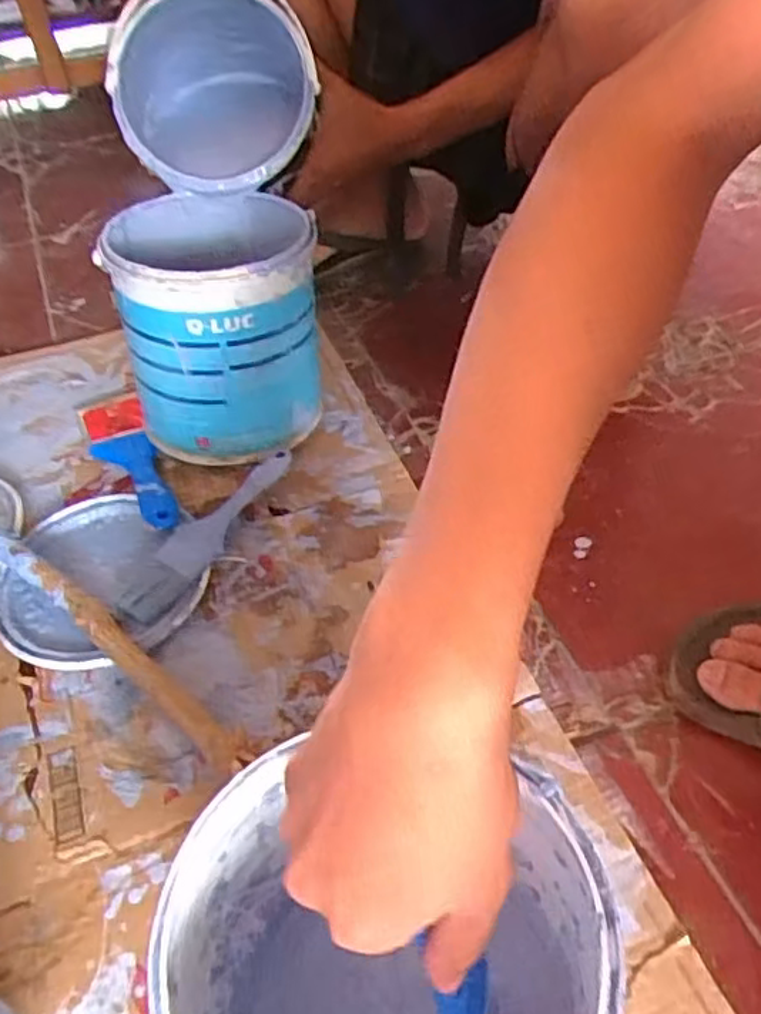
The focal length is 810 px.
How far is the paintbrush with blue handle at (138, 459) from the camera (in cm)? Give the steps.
Endpoints: (111, 398), (162, 530)
Physical span: about 13.3 cm
Apparent span = sqrt((162 - 111)^2 + (530 - 398)^2) = 142 px
Distance from the camera = focal length * physical span / apparent span = 810 * 13.3 / 142 = 75.9 cm
